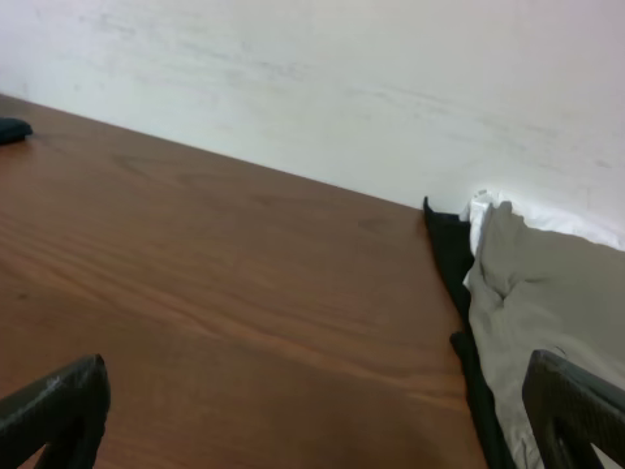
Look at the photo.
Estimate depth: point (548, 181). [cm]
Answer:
56.7
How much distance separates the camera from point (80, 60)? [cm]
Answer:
61.5
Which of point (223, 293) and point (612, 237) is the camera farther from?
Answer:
point (612, 237)
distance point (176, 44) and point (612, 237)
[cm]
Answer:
64.7
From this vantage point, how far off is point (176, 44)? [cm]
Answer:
57.7
